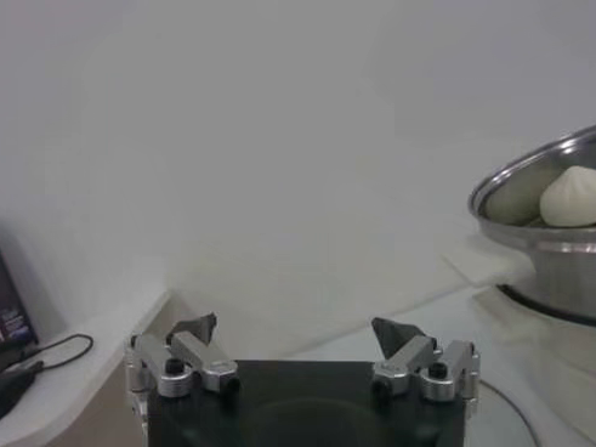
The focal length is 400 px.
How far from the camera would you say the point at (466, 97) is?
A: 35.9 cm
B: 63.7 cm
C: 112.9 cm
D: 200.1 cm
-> B
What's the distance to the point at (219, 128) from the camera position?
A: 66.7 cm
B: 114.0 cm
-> A
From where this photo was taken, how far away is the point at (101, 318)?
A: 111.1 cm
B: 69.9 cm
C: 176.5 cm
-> B
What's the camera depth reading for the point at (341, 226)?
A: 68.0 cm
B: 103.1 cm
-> A
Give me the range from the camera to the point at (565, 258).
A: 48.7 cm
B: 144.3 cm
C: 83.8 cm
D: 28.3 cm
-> D
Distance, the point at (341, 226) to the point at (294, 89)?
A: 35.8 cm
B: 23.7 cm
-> B
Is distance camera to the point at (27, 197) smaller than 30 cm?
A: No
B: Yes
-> A
